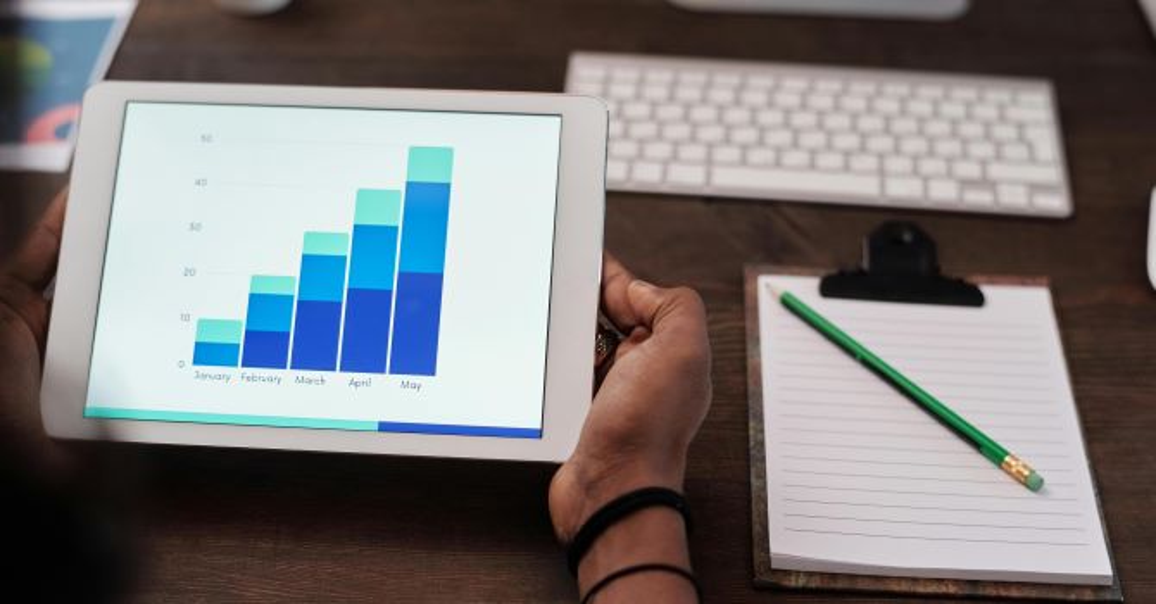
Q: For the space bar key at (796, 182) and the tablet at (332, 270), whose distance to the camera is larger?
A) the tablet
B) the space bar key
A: B)
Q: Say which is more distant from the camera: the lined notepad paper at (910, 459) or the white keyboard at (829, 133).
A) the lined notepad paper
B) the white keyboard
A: B)
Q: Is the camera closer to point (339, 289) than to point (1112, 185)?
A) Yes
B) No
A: A)
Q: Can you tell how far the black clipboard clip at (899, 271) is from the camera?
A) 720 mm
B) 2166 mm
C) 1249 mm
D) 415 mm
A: A)
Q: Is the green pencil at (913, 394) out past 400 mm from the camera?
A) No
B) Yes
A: B)
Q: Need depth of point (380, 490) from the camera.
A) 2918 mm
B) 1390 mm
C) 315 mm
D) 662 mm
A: D)
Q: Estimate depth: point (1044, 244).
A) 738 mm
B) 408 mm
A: A)
